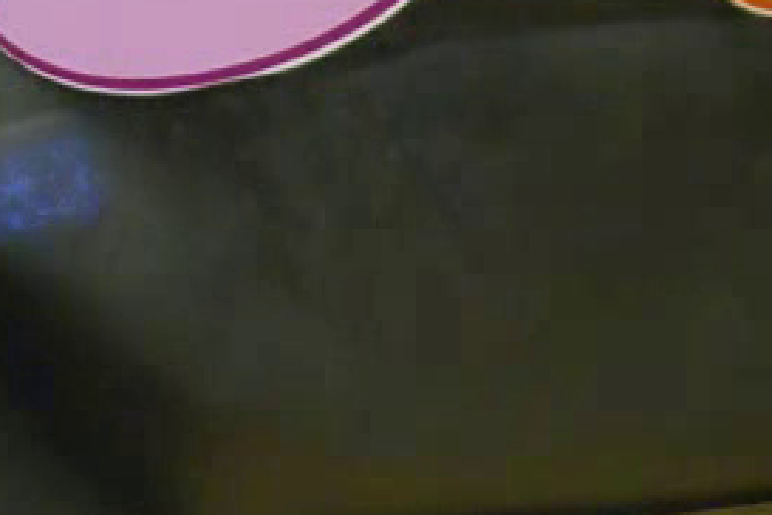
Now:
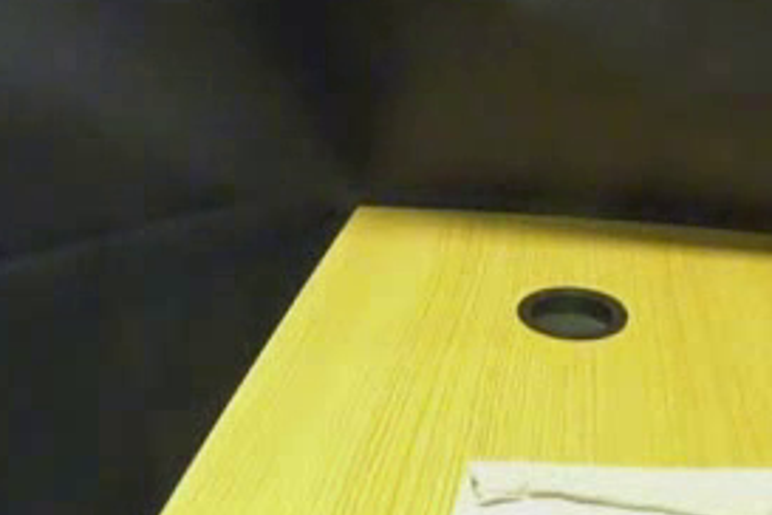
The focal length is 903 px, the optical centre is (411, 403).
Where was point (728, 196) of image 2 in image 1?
[485, 510]
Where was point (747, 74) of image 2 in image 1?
[455, 404]
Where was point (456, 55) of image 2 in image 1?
[190, 441]
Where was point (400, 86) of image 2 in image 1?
[171, 468]
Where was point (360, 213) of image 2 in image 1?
out of view
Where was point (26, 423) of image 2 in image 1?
out of view
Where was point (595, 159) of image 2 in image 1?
[348, 504]
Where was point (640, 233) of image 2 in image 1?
out of view
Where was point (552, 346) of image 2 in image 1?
out of view
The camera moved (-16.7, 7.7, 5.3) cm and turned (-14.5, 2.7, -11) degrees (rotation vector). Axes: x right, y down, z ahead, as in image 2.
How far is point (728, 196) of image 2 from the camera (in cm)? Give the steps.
In image 1: (485, 510)
Lens distortion: too large to triangulate
Estimated depth ≈ 49.1 cm
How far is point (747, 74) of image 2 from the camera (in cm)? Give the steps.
In image 1: (455, 404)
Lens distortion: too large to triangulate
Estimated depth ≈ 43.1 cm
